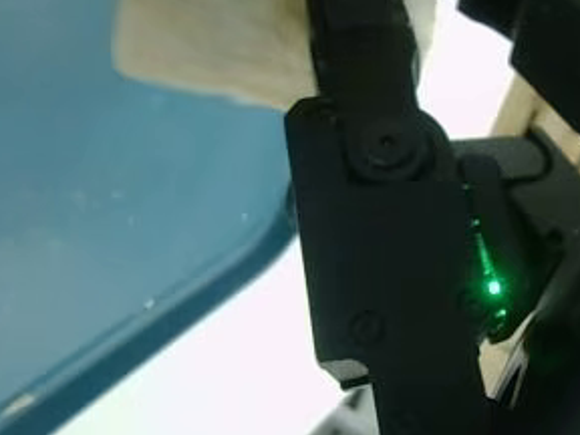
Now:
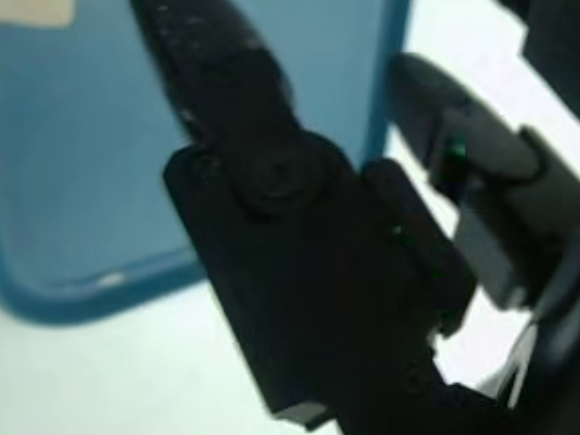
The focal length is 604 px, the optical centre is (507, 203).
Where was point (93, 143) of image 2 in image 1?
[14, 245]
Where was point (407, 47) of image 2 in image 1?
hidden
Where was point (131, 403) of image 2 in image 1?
out of view
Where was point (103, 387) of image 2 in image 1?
out of view
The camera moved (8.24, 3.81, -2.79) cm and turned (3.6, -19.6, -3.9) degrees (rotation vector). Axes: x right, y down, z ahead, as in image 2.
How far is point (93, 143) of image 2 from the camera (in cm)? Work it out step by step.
In image 1: (14, 245)
Lens distortion: small
With the camera's turn undone = (14, 245) rotated by (-3.6, 19.6, 3.9) degrees = (288, 251)
Shift in x = 288 − 93 = 195 px
Pixels from centre = 288 − 507 = -219 px
Depth = (focal length × move right − pixels from centre × move ahead) / shift = (604 × 8.24 − (-219) × (-2.79)) / 195 = (4976.96 − 611.01) / 195 = 4365.95 / 195 = 22.4 cm
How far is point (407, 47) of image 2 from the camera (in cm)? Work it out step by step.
In image 1: hidden, so can't triangulate
Estimated depth ≈ 31.2 cm
